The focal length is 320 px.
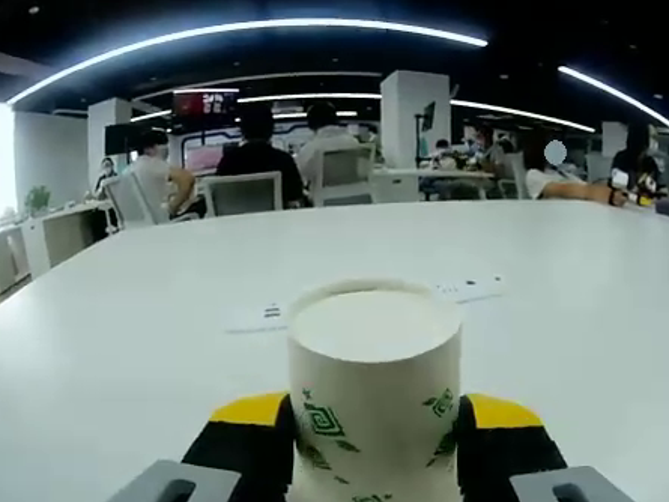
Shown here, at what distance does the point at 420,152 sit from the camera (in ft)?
13.233

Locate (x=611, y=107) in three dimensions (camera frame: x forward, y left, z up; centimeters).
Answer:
(339.6, -447.8, 248.0)

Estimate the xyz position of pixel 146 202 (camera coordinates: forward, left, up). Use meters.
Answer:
(1.633, 1.117, 0.282)

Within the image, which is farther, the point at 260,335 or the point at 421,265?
the point at 421,265

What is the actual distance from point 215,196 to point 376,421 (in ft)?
5.982

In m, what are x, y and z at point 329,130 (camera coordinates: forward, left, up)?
(2.131, 0.049, 0.844)

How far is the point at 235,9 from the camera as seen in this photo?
263.1 centimetres

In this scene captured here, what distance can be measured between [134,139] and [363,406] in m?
4.125

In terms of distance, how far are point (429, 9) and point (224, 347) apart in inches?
148.77

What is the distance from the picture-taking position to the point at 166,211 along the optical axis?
5.808 feet

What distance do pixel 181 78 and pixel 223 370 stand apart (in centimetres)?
633.6

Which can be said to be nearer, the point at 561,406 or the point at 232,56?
the point at 561,406

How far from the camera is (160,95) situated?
5438mm

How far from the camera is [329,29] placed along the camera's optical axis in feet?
11.379

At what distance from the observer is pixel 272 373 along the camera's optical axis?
198mm

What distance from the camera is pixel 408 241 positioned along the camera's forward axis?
0.487 m

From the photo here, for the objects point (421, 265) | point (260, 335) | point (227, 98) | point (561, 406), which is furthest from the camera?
point (227, 98)

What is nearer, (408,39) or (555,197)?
(555,197)

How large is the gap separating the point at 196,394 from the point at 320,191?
6.945 ft

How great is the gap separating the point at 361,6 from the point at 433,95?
2630mm

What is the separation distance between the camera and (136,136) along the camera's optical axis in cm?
311.1

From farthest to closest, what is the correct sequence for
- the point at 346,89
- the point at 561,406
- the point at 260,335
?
the point at 346,89 > the point at 260,335 > the point at 561,406

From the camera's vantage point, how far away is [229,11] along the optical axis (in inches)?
104.09
